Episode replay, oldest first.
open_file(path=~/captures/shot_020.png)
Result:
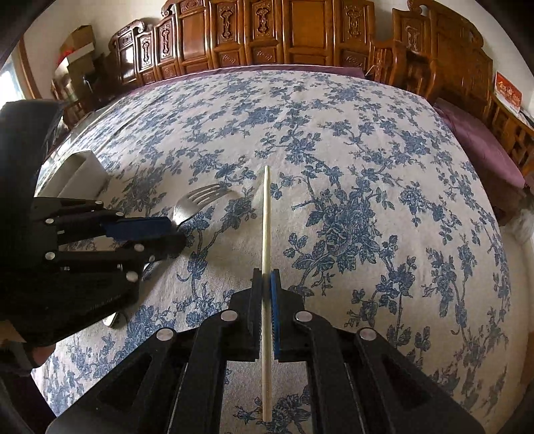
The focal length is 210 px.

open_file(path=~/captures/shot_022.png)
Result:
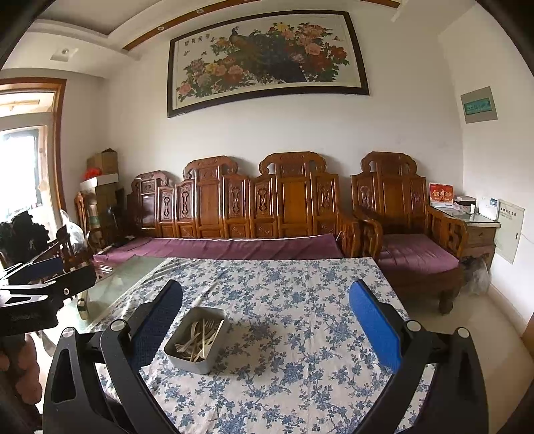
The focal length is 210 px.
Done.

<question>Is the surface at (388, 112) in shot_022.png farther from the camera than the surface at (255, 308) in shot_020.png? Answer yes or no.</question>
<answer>Yes.</answer>
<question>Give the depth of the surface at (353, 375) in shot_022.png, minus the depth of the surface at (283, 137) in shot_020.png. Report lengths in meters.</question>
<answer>0.108</answer>
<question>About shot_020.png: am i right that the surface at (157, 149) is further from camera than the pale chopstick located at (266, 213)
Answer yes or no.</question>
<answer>Yes.</answer>
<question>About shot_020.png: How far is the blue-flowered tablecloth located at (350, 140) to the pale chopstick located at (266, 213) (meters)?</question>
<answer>0.159</answer>
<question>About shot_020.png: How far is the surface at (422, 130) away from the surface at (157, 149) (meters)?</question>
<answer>0.428</answer>
